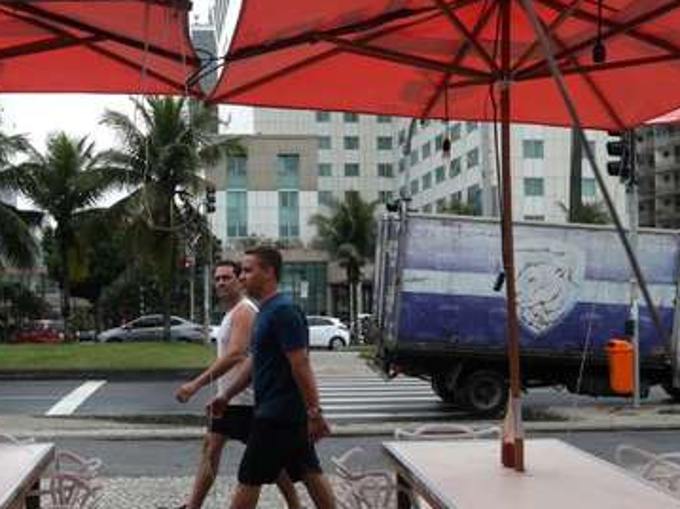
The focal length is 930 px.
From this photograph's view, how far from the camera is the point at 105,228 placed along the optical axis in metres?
34.4

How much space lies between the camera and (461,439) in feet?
17.2

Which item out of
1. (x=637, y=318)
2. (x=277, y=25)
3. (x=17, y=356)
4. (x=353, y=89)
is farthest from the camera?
(x=17, y=356)

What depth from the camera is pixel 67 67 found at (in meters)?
5.45

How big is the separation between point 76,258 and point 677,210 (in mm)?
60086

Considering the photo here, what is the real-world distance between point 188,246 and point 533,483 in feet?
83.4

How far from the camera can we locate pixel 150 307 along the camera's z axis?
57.4 metres

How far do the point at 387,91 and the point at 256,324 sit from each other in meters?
1.80

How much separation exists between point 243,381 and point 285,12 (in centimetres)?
250

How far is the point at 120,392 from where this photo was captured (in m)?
17.5

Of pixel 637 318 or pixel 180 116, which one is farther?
pixel 180 116

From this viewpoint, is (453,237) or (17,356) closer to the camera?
(453,237)

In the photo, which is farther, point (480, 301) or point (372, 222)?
point (372, 222)

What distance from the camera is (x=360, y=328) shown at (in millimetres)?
43227

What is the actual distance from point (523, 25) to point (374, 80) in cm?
116

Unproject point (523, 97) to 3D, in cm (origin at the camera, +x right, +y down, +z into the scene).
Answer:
(117, -100, 621)

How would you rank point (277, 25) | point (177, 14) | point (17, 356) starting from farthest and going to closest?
point (17, 356) → point (277, 25) → point (177, 14)

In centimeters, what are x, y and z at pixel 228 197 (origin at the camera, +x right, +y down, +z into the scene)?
(-819, -409, 6776)

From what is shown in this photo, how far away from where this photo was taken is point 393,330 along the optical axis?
14169mm

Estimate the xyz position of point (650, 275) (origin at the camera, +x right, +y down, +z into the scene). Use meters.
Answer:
(4.67, 0.34, 14.49)

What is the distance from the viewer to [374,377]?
21.5 meters

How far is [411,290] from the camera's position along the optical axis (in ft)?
46.2

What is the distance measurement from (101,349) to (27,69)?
2250 centimetres
